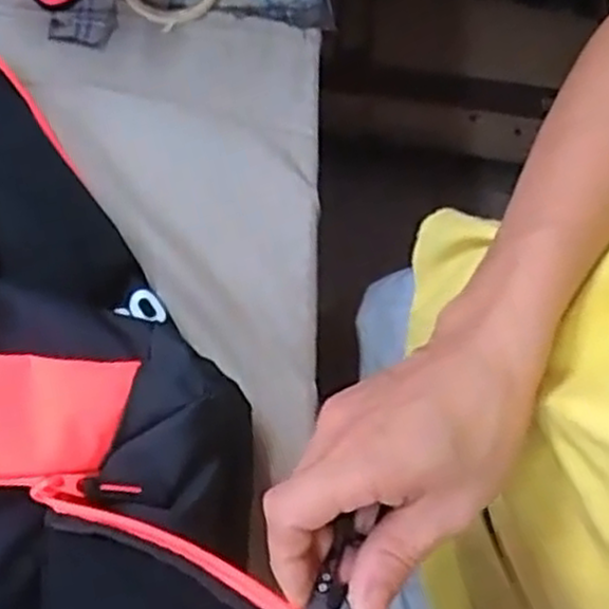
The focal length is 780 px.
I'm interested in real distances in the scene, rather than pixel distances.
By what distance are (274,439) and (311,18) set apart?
37.1 centimetres

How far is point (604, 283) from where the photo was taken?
414mm

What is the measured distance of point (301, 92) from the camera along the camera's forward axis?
2.232ft

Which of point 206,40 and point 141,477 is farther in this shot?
point 206,40

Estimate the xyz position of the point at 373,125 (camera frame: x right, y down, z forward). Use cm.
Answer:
(11.6, -31.3, 136.0)

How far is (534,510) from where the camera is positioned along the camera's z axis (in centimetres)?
43.6

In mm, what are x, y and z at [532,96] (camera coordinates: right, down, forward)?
(393, -368, 1405)

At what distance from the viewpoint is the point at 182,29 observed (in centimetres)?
67.5

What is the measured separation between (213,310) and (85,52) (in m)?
0.26

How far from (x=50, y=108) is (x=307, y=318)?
0.28 m

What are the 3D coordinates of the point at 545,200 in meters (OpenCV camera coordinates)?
(0.118, -0.054, 0.412)

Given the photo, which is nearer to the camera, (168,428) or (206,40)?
(168,428)

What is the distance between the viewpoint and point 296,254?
0.64m

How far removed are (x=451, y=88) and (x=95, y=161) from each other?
3.027ft

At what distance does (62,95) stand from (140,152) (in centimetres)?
8.4

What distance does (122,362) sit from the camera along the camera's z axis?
1.500ft

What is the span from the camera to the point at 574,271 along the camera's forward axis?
404mm

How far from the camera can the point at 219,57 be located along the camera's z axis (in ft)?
2.21

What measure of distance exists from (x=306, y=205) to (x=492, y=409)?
0.33 m

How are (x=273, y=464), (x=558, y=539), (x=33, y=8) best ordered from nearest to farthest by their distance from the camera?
1. (x=558, y=539)
2. (x=273, y=464)
3. (x=33, y=8)

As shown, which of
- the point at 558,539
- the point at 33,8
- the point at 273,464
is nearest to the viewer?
the point at 558,539

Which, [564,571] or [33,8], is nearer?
[564,571]

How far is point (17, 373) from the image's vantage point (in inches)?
17.61
